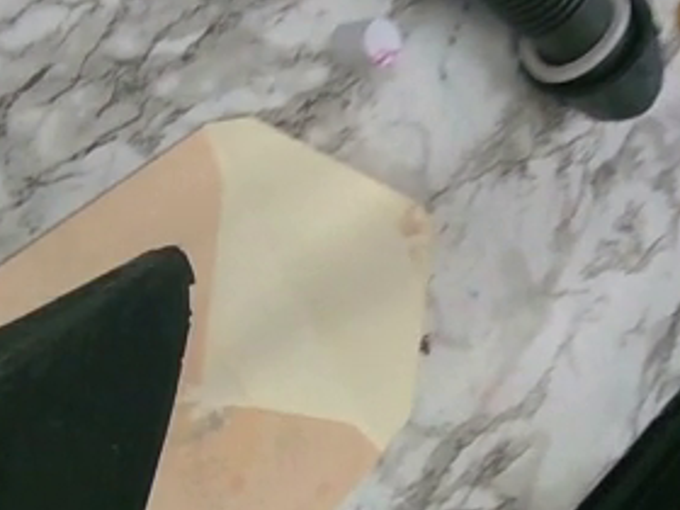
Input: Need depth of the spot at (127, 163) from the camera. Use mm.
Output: The camera is 334 mm from the spot at (127, 163).
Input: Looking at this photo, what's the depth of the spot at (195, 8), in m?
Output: 0.345 m.
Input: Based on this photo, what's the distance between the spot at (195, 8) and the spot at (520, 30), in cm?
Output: Close to 15.2 cm.
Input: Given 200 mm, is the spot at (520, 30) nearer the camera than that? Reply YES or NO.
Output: NO
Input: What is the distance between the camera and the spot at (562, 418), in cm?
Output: Maybe 50.5 cm.
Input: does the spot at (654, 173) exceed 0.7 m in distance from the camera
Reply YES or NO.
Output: NO
